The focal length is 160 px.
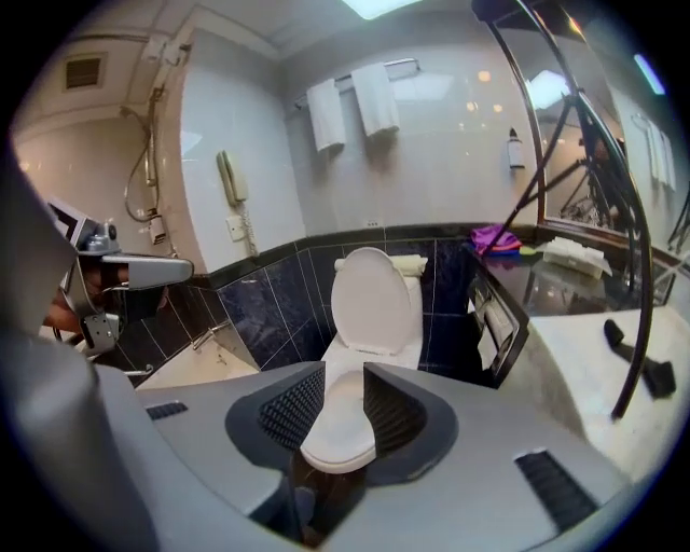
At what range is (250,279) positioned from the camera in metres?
0.616

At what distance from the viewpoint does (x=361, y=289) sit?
0.667 m

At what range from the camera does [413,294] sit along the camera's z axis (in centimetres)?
64.0

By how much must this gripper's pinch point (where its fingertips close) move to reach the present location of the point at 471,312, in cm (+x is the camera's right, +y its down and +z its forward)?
(40.3, 4.1, 32.6)

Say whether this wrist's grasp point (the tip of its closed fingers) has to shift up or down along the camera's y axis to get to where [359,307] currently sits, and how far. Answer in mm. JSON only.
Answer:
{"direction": "down", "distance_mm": 57}

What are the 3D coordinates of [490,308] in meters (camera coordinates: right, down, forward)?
(0.383, 0.071, 0.346)

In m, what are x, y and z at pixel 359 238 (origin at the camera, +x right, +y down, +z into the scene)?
(0.070, -0.217, 0.799)

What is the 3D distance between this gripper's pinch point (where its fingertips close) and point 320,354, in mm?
1105

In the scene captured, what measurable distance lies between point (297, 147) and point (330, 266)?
0.701 metres

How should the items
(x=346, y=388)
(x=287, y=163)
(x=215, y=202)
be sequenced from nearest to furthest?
1. (x=215, y=202)
2. (x=346, y=388)
3. (x=287, y=163)

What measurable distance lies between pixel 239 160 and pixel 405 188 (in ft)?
2.307

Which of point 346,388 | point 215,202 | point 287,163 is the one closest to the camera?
point 215,202

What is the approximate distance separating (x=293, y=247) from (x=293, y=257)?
5.2 cm

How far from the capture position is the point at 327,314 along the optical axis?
1.134m

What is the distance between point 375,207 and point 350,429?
96.0cm

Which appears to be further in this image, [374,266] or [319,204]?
[319,204]

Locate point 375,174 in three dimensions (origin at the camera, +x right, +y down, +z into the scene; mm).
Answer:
(133, -477, 635)

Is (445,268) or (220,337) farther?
(220,337)

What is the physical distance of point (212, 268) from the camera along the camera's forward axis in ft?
1.561

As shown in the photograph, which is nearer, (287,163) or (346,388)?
(346,388)

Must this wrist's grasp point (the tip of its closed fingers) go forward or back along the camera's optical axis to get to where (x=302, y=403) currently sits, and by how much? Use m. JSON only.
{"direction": "back", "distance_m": 0.023}

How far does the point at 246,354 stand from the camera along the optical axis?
2.077 feet

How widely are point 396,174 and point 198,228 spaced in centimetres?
77.9

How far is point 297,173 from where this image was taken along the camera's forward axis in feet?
2.540

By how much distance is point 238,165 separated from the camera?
1.487ft

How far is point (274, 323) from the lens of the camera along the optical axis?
28.91 inches

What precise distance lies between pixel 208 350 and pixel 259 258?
0.740 m
